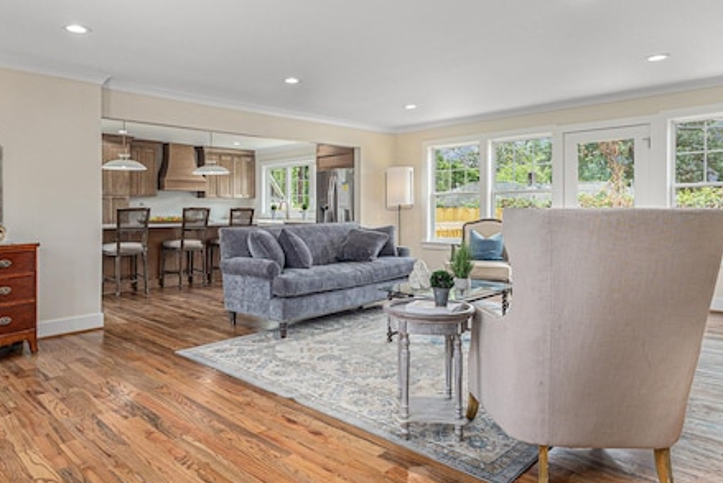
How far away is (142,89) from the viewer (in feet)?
15.9

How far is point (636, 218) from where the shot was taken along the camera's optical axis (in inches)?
70.7

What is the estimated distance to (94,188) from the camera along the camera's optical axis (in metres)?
4.46

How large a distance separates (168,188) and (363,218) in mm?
3766

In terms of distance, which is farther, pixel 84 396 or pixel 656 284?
pixel 84 396

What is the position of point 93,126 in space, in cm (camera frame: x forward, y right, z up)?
(440, -248, 106)

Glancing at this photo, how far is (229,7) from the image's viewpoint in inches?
119

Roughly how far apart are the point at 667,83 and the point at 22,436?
6.13 m

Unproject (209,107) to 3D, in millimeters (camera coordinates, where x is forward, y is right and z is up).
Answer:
(5491, -1718, 1511)

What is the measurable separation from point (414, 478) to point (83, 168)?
3892 millimetres

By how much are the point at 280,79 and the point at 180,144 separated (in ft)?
15.6

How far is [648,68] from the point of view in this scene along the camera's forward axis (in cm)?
471

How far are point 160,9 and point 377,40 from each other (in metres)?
1.57

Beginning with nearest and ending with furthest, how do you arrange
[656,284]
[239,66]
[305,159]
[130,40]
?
1. [656,284]
2. [130,40]
3. [239,66]
4. [305,159]

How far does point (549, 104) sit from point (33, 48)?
17.8ft

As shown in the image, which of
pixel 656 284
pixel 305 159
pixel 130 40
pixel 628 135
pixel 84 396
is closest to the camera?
pixel 656 284

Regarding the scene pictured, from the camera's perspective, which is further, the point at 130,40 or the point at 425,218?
the point at 425,218

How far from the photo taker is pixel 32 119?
4012mm

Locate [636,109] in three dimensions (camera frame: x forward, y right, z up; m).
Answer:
(5.74, 3.00, 1.46)

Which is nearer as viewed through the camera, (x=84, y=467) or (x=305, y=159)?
(x=84, y=467)

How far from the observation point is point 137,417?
103 inches

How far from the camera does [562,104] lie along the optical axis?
6.15m

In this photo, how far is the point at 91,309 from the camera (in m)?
4.48
